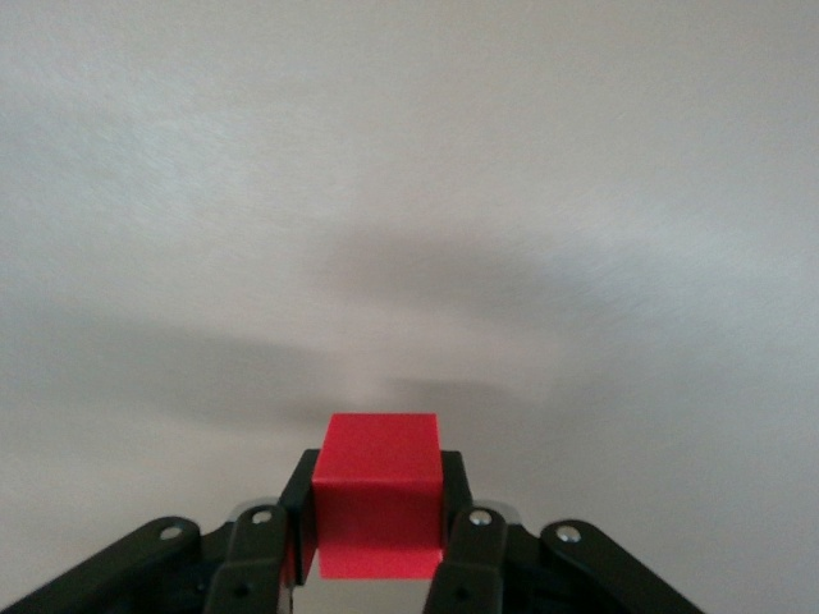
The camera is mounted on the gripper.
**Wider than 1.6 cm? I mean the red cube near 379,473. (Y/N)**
Y

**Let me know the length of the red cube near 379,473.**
4.8 cm

